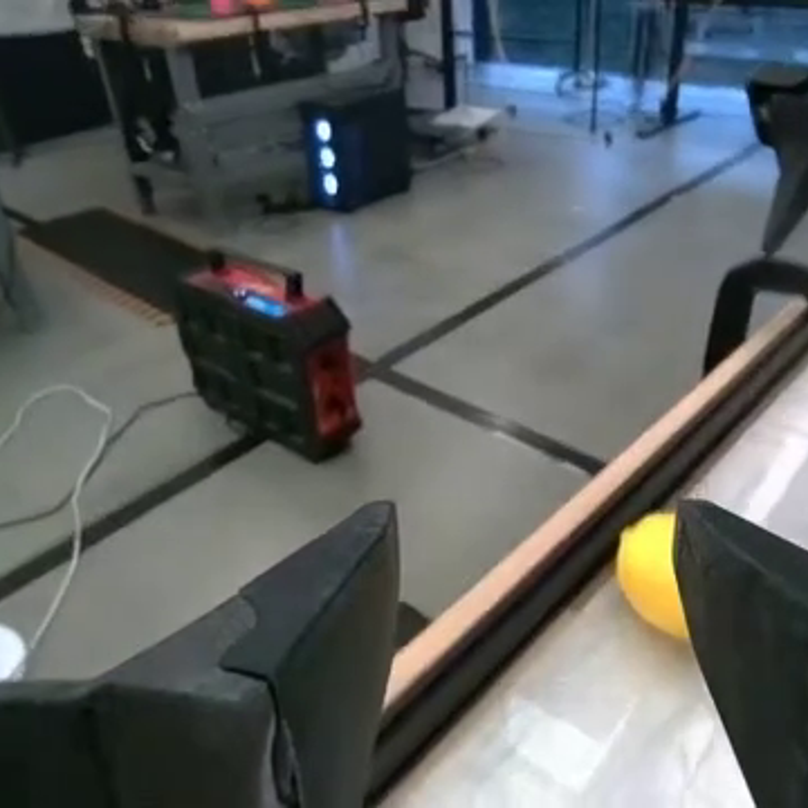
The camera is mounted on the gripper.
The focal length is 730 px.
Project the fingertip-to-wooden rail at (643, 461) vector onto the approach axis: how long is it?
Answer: about 30.4 cm
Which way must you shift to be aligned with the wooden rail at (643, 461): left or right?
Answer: right
